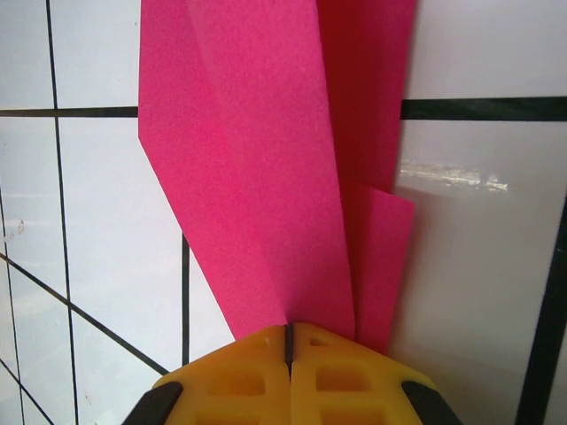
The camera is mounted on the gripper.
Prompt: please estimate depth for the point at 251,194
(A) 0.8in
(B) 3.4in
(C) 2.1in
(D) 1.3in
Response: B

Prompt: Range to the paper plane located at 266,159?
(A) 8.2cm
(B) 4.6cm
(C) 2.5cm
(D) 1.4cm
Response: A

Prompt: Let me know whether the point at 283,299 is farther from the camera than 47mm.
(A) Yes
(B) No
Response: A

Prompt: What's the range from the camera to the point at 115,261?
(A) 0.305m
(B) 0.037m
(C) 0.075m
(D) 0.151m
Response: D

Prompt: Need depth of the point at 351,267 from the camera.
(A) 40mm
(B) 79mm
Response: B

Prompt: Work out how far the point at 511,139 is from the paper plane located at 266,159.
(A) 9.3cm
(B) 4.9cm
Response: B

